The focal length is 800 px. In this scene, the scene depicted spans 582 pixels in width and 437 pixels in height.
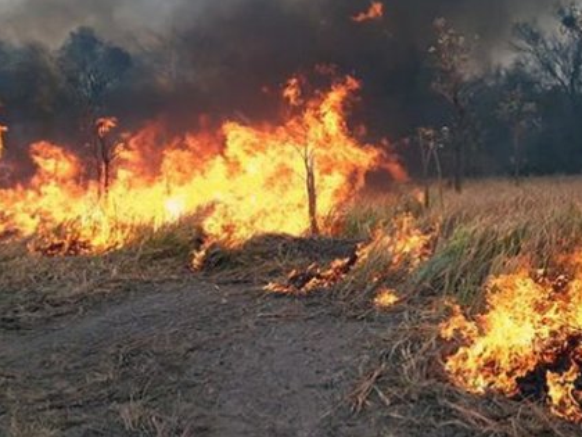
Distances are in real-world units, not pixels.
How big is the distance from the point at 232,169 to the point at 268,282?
7.30 metres

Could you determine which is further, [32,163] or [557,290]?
[32,163]

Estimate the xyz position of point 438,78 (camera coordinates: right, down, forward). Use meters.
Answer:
(4.25, -4.03, 22.81)

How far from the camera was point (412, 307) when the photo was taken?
580 centimetres

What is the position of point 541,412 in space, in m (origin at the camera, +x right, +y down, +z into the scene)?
(1.30, 1.01, 4.07)

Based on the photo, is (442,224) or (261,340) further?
(442,224)

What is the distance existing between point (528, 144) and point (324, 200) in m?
25.9

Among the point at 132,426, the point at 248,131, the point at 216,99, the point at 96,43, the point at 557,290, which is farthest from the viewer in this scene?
the point at 96,43

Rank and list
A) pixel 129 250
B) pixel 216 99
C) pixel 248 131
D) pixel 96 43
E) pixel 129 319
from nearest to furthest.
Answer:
pixel 129 319 → pixel 129 250 → pixel 248 131 → pixel 216 99 → pixel 96 43

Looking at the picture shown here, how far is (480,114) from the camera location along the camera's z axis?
33.8 metres

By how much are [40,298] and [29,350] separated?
1.72 metres

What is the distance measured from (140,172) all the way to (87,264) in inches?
403

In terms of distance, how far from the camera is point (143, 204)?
45.0 feet

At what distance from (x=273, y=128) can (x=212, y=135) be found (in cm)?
502

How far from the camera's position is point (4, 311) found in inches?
293

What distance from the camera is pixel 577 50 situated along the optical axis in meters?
37.7

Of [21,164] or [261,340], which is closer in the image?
[261,340]

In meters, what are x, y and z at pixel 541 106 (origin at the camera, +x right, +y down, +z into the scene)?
(11.18, -5.02, 35.20)

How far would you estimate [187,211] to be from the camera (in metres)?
11.5

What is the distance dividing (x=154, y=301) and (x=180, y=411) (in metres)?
2.44

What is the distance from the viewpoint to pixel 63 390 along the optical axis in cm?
513

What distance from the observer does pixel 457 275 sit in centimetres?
607

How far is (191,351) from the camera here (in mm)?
5545
